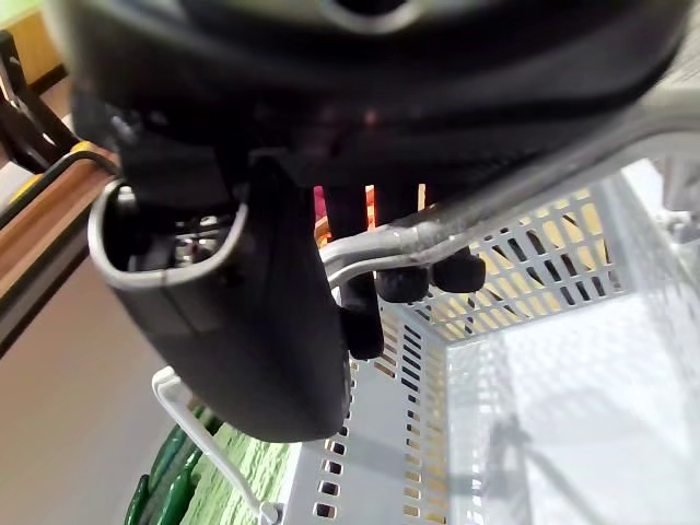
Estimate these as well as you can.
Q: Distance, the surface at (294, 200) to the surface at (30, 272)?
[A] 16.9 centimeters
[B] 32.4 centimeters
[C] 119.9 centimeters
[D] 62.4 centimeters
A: [D] 62.4 centimeters
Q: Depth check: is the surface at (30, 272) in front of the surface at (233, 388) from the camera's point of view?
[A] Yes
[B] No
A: [B] No
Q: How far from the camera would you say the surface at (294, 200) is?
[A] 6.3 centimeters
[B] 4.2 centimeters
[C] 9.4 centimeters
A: [A] 6.3 centimeters
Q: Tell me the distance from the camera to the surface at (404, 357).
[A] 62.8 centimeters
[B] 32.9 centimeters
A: [B] 32.9 centimeters
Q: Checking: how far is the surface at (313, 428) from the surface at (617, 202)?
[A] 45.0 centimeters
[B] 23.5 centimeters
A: [B] 23.5 centimeters
